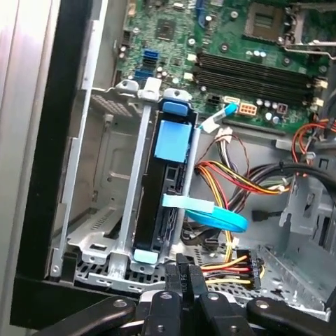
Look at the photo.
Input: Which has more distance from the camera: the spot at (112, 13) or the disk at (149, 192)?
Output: spot at (112, 13)
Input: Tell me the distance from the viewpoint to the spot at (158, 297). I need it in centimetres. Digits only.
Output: 10.9
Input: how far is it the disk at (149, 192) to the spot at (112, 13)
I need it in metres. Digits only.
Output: 0.196
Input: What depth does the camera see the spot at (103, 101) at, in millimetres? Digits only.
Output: 246
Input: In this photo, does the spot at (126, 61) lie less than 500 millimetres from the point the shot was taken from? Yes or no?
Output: yes
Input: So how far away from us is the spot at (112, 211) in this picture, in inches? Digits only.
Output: 12.8
